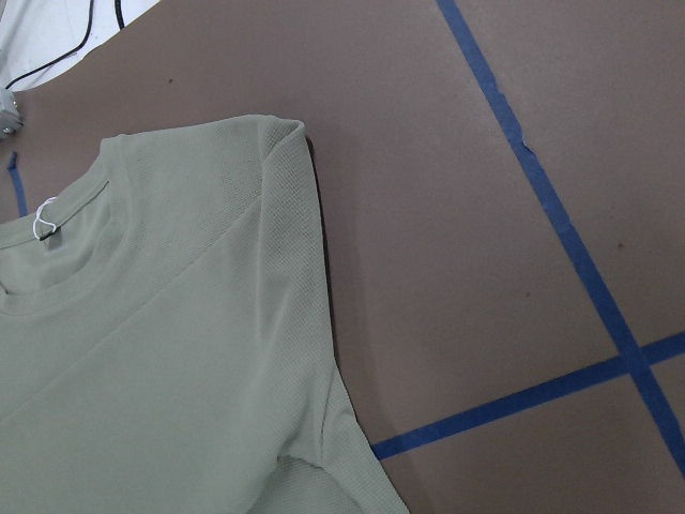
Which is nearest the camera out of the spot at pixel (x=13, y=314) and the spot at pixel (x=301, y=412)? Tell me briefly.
The spot at pixel (x=301, y=412) is closer.
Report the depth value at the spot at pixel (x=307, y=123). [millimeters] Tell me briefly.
Roughly 354 millimetres.
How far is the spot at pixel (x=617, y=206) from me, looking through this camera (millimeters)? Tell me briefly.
I'd estimate 272 millimetres.
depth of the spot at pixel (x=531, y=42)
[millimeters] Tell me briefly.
I'd estimate 303 millimetres.
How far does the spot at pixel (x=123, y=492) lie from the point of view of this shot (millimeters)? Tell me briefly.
It's 360 millimetres away.
